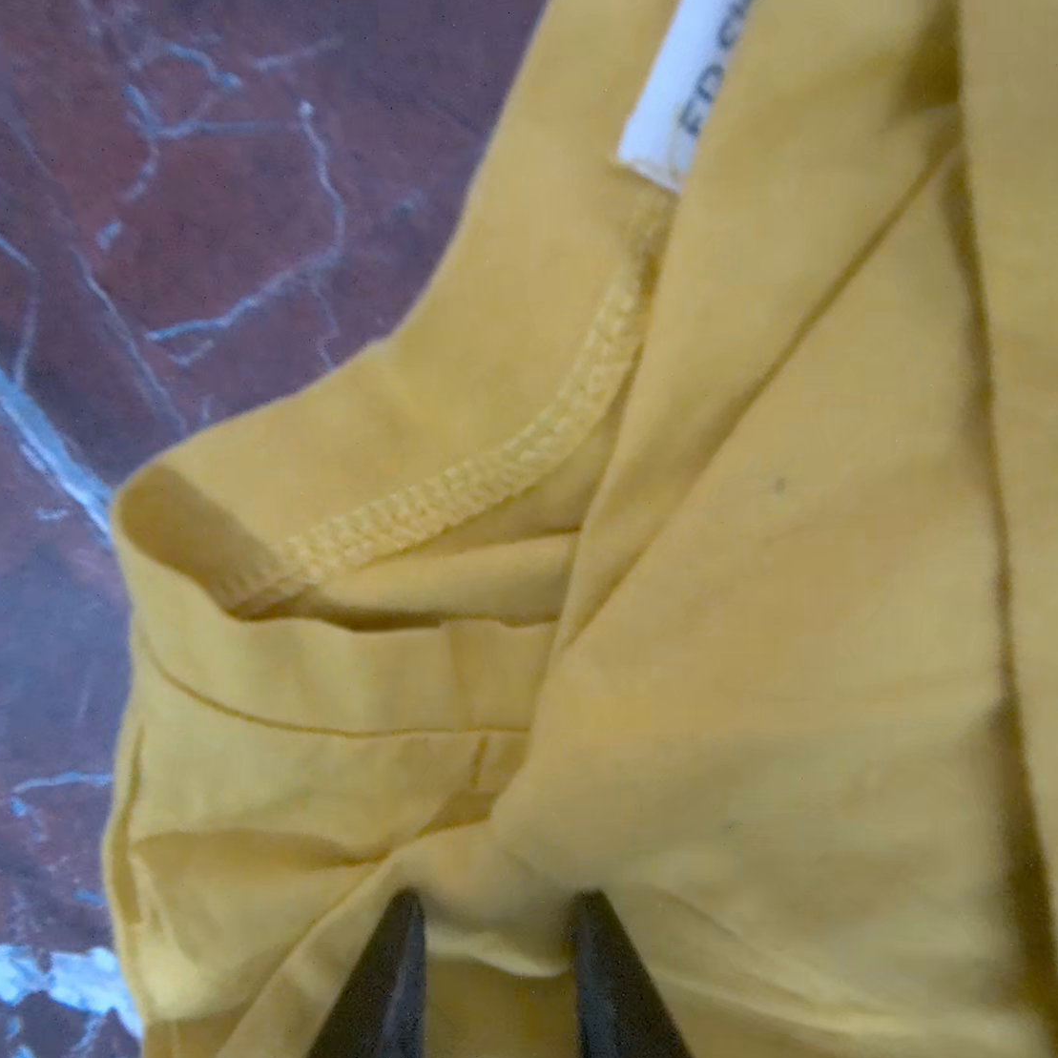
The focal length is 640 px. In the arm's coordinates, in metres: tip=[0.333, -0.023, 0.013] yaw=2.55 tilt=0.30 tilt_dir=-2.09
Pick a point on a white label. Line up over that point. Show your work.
White label: pixel (667, 120)
Spot straight below the gripper: (489, 936)
Error right in the picture: about 0.021 m
Error up in the picture: about 0.101 m
Picture right, in the arm's axes = (cos(yaw), sin(yaw)) = (cos(2.55), sin(2.55)) = (-0.830, 0.558)
Picture up, in the arm's axes = (-sin(yaw), cos(yaw)) = (-0.558, -0.830)
Move = error right * picture right + error up * picture up = 0.021 * (-0.830, 0.558) + 0.101 * (-0.558, -0.830) = (-0.074, -0.072) m
Goal = tip + move = (0.333, -0.023) + (-0.074, -0.072) = (0.259, -0.095) m
Length of the move = sqrt((-0.074)^2 + (-0.072)^2) = 0.103 m
Lined up to begin with (within 0.02 m)? 0.103 >= 0.02, so no
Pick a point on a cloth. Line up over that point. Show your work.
Cloth: pixel (686, 454)
Spot straight below the gripper: (489, 936)
Error right in the picture: about 0.025 m
Error up in the picture: about 0.065 m
Picture right, in the arm's axes = (cos(yaw), sin(yaw)) = (cos(2.55), sin(2.55)) = (-0.830, 0.558)
Picture up, in the arm's axes = (-sin(yaw), cos(yaw)) = (-0.558, -0.830)
Move = error right * picture right + error up * picture up = 0.025 * (-0.830, 0.558) + 0.065 * (-0.558, -0.830) = (-0.057, -0.040) m
Goal = tip + move = (0.333, -0.023) + (-0.057, -0.040) = (0.276, -0.063) m
Length of the move = sqrt((-0.057)^2 + (-0.040)^2) = 0.070 m
Lined up to begin with (within 0.02 m)? 0.070 >= 0.02, so no
